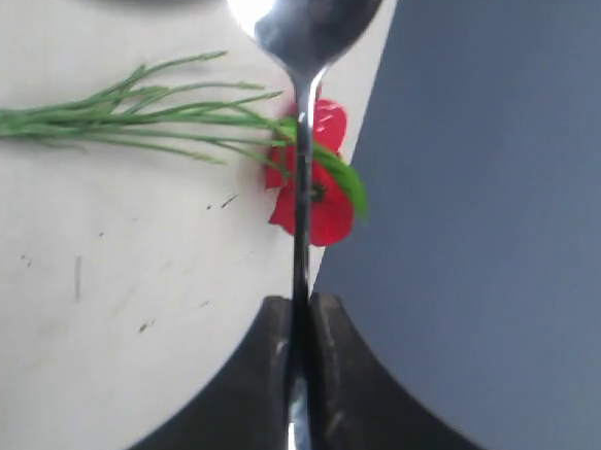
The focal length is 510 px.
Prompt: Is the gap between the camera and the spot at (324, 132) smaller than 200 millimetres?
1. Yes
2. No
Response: 2. No

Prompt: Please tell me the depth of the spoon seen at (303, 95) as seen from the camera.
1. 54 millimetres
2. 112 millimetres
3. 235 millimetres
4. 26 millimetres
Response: 2. 112 millimetres

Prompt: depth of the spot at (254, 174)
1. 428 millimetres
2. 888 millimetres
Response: 1. 428 millimetres

